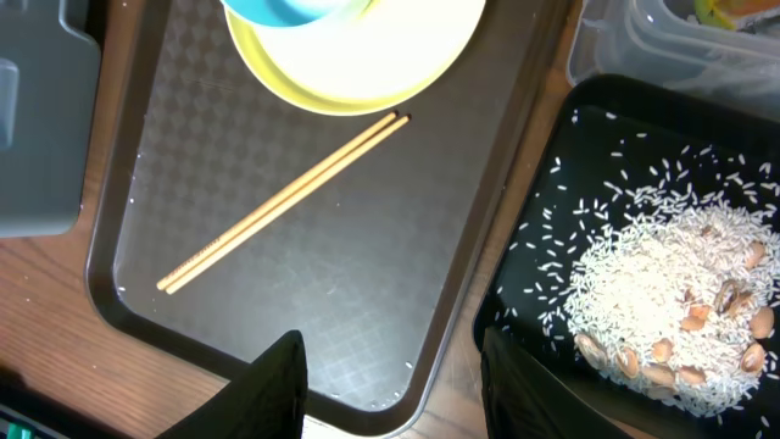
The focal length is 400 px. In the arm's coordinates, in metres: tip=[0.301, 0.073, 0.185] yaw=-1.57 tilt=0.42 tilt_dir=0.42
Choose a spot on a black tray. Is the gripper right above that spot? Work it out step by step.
Black tray: pixel (680, 121)
Going straight down, the gripper lands at: (435, 254)
Error right in the image ≈ 0.148 m
Error up in the image ≈ 0.088 m
Image right, in the arm's axes = (cos(yaw), sin(yaw)) = (cos(-1.57), sin(-1.57)) = (0.001, -1.000)
Image up, in the arm's axes = (-sin(yaw), cos(yaw)) = (1.000, 0.001)
Move = error right × image right + error up × image up = 0.148 × (0.001, -1.000) + 0.088 × (1.000, 0.001) = (0.088, -0.148) m
New position = tip + move = (0.301, 0.073) + (0.088, -0.148) = (0.389, -0.075) m
Distance to move = √(0.088² + (-0.148)²) = 0.172 m
Lined up (within 0.02 m)? 0.172 ≥ 0.02, so no
